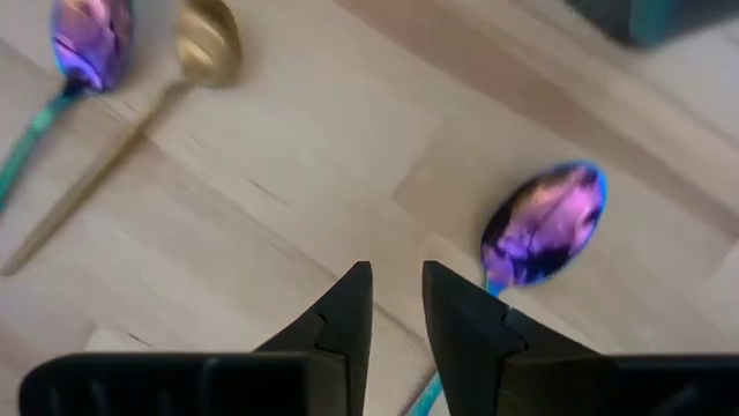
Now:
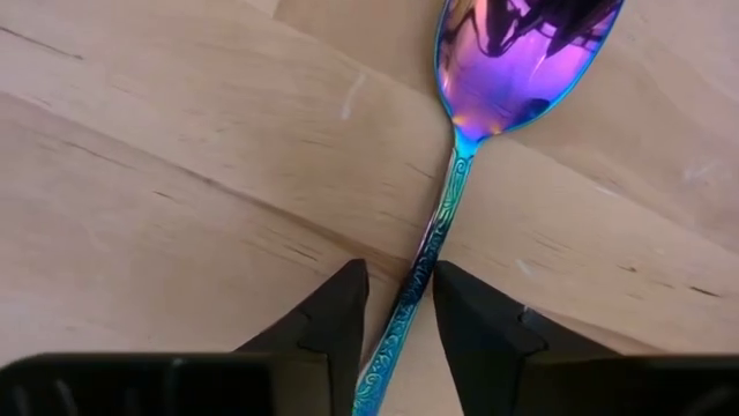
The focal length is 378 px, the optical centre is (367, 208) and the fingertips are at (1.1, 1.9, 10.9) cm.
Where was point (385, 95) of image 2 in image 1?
[445, 251]
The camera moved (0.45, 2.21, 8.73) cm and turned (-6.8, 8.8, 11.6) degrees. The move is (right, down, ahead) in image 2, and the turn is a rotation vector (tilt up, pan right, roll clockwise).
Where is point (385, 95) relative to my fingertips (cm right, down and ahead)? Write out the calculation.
Match in image 1: (445, 251)
Lens distortion: small
Without the rotation = (445, 251) rotated by (6.8, -8.8, -11.6) degrees = (388, 195)
Disparity in y = 195 − 95 = 100 px
Pixels from centre = 195 − 208 = -13 px
Depth = (focal length × move down − pixels from centre × move ahead) / disparity = (378 × 2.21 − (-13) × 8.73) / 100 = (835.38 − (-113.49)) / 100 = 948.87 / 100 = 9.5 cm
Right of the camera = (x − centre x) × depth / focal length = (385 − 367) × 9.5 / 378 = 0.5 cm
Down from the camera = (y − centre y) × depth / focal length = (95 − 208) × 9.5 / 378 = -2.8 cm
Offset = (right, down, depth) − fingertips = (0.5, -2.8, 9.5) − (1.1, 1.9, 10.9) = (-0.6, -4.7, -1.4) cm
If I closed now, would that point be between the fingertips? no
